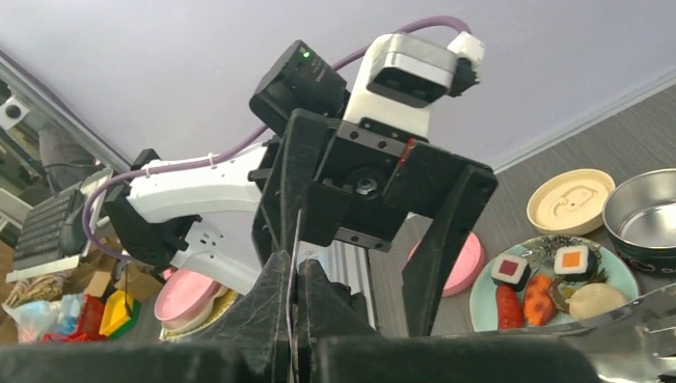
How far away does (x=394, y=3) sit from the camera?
71.1 centimetres

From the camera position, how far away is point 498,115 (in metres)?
0.84

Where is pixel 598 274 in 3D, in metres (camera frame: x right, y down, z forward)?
(0.318, 0.102, 0.567)

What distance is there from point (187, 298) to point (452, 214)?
2.728 ft

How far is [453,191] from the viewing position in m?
0.31

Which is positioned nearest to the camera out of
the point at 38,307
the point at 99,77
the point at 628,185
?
the point at 628,185

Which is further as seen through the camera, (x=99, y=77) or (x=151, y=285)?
(x=151, y=285)

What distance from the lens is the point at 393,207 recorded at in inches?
12.44

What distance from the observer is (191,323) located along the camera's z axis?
38.05 inches

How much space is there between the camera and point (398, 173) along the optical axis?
30.4 cm

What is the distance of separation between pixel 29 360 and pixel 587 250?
0.65m

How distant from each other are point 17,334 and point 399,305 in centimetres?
342.1

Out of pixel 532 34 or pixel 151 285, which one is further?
pixel 151 285

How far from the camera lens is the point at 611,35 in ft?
2.51

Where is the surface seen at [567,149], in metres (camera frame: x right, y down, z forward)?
(0.370, -0.067, 0.758)

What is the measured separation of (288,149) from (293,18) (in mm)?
506

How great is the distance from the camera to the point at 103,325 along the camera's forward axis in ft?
9.33

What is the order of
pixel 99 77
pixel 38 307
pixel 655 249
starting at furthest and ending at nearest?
pixel 38 307 → pixel 99 77 → pixel 655 249

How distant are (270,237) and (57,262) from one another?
67.7 cm

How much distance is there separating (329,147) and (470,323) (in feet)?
1.46

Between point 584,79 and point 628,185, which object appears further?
point 584,79

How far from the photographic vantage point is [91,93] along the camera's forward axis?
76.3 centimetres

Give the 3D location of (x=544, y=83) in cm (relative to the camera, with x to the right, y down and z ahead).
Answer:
(35.5, -18.6, 81.0)
